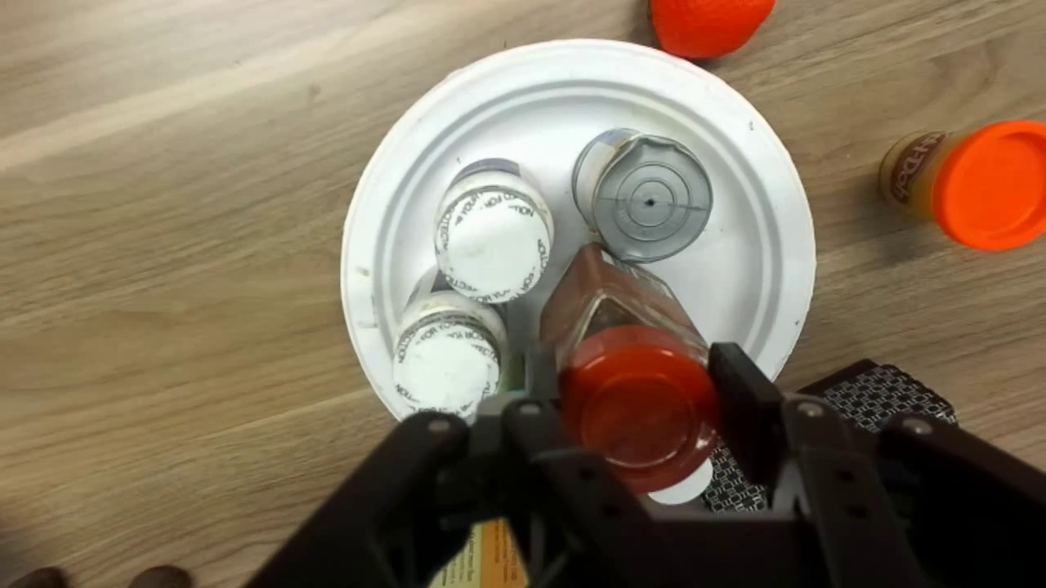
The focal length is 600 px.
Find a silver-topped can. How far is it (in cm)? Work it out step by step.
Location: (641, 176)
Endpoints: (593, 230), (691, 152)
Apparent size = √((691 − 593)² + (230 − 152)²) = 125 px
True size ≈ 4.5 cm
Distance = focal length × true size / apparent size = 600 × 4.5 / 125 = 21.6 cm
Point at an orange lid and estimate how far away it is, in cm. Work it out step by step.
Location: (990, 184)
Endpoints: (989, 125), (989, 250)
Apparent size = 250 − 125 = 125 px
True size ≈ 5.0 cm
Distance = focal length × true size / apparent size = 600 × 5.0 / 125 = 24.0 cm
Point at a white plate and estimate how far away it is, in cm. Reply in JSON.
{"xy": [520, 107], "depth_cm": 26.1}
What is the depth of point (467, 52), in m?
0.26
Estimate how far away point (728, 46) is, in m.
0.23
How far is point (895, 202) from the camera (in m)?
0.28
